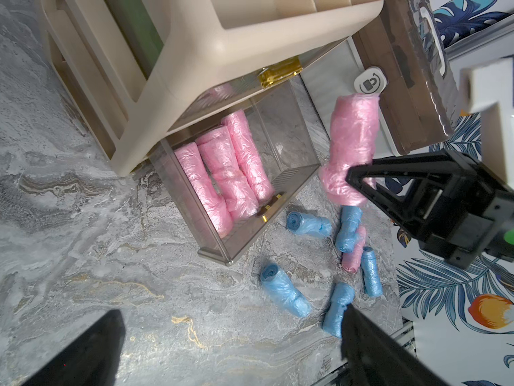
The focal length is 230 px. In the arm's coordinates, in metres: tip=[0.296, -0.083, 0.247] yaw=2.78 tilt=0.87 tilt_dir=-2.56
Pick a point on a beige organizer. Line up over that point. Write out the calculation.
Beige organizer: at (243, 44)
Where the gripper would land: (127, 269)
Offset right in the image ≈ -0.007 m, after correcting for the viewing angle (in raw pixels, the point is right of the landing spot)
Offset up in the image ≈ 0.108 m
Image right, in the arm's axes = (cos(yaw), sin(yaw)) = (cos(2.78), sin(2.78)) = (-0.935, 0.354)
Image up, in the arm's axes = (-sin(yaw), cos(yaw)) = (-0.354, -0.935)
Move = offset right * image right + offset up * image up = -0.007 * (-0.935, 0.354) + 0.108 * (-0.354, -0.935) = (-0.032, -0.103) m
Target = tip + move = (0.296, -0.083) + (-0.032, -0.103) = (0.264, -0.186) m
Distance to move = sqrt((-0.032)^2 + (-0.103)^2) = 0.108 m
Already lined up (within 0.02 m)? 0.108 >= 0.02, so no
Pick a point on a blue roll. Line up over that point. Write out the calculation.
Blue roll: at (286, 295)
Where the gripper would land: (127, 269)
Offset right in the image ≈ 0.244 m
Offset up in the image ≈ -0.053 m
Image right, in the arm's axes = (cos(yaw), sin(yaw)) = (cos(2.78), sin(2.78)) = (-0.935, 0.354)
Image up, in the arm's axes = (-sin(yaw), cos(yaw)) = (-0.354, -0.935)
Move = offset right * image right + offset up * image up = 0.244 * (-0.935, 0.354) + (-0.053) * (-0.354, -0.935) = (-0.209, 0.136) m
Target = tip + move = (0.296, -0.083) + (-0.209, 0.136) = (0.087, 0.053) m
Distance to move = sqrt((-0.209)^2 + 0.136^2) = 0.249 m
Already lined up (within 0.02 m)? 0.249 >= 0.02, so no
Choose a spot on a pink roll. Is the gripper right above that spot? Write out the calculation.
Pink roll: at (188, 156)
Where the gripper would land: (127, 269)
Offset right in the image ≈ 0.031 m
Offset up in the image ≈ 0.111 m
Image right, in the arm's axes = (cos(yaw), sin(yaw)) = (cos(2.78), sin(2.78)) = (-0.935, 0.354)
Image up, in the arm's axes = (-sin(yaw), cos(yaw)) = (-0.354, -0.935)
Move = offset right * image right + offset up * image up = 0.031 * (-0.935, 0.354) + 0.111 * (-0.354, -0.935) = (-0.068, -0.093) m
Target = tip + move = (0.296, -0.083) + (-0.068, -0.093) = (0.228, -0.176) m
Distance to move = sqrt((-0.068)^2 + (-0.093)^2) = 0.115 m
Lined up (within 0.02 m)? 0.115 >= 0.02, so no
